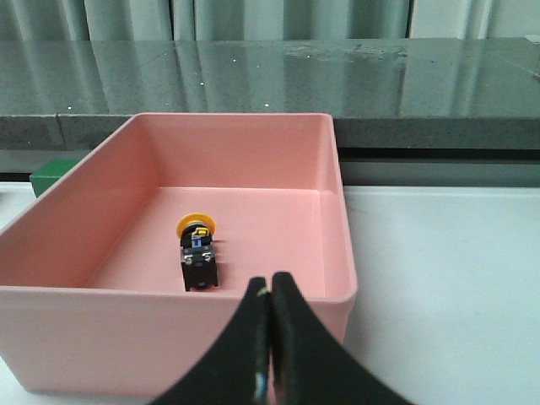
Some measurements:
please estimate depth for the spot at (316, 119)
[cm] 49.2 cm
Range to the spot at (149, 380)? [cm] 27.3 cm
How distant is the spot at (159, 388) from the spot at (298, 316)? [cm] 22.8 cm
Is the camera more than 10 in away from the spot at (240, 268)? Yep
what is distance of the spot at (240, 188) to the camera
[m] 0.541 m
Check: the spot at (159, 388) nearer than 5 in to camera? Nope
